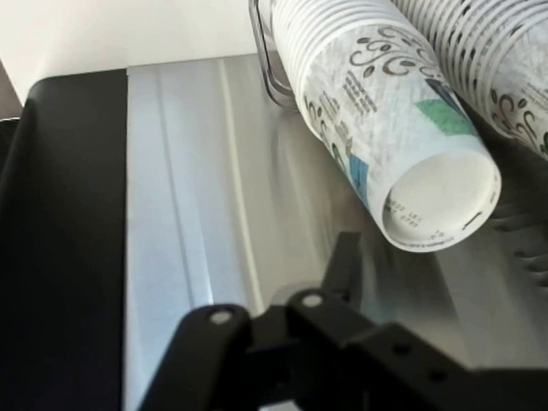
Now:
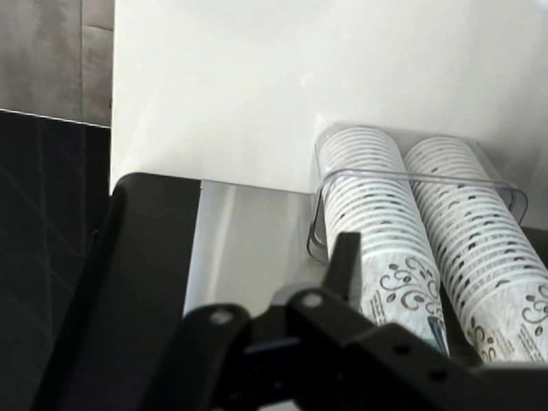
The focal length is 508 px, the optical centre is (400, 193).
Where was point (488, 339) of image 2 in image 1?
[519, 103]
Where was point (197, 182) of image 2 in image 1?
[122, 71]
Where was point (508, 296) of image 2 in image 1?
[531, 40]
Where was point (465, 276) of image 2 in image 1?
[468, 48]
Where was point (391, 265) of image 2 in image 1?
[360, 40]
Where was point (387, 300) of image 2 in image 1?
[364, 75]
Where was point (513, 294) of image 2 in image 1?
[536, 34]
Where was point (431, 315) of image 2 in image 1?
[431, 78]
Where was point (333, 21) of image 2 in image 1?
out of view
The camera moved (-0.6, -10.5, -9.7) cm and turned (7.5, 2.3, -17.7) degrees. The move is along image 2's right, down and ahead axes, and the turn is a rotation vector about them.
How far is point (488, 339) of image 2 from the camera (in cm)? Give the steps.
Match in image 1: (519, 103)
Lens distortion: small
Corrected for the turn = (519, 103) rotated by (-7.5, -2.3, 17.7) degrees = (508, 206)
Disparity in y = 206 - 339 = -133 px
Pixels from centre = 206 - 193 = 13 px
Depth = (focal length * move down - pixels from centre * move ahead) / disparity = (508 * (-10.5) - 13 * (-9.7)) / (-133) = (-5334 - (-126.1)) / (-133) = -5207.9 / (-133) = 39.2 cm
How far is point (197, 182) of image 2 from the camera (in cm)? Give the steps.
Match in image 1: (122, 71)
Lens distortion: small
Corrected for the turn = (122, 71) rotated by (-7.5, -2.3, 17.7) degrees = (145, 57)
Disparity in y = 57 - 182 = -125 px
Pixels from centre = 57 - 193 = -136 px
Depth = (focal length * move down - pixels from centre * move ahead) / disparity = (508 * (-10.5) - (-136) * (-9.7)) / (-125) = (-5334 - 1319.2) / (-125) = -6653.2 / (-125) = 53.2 cm
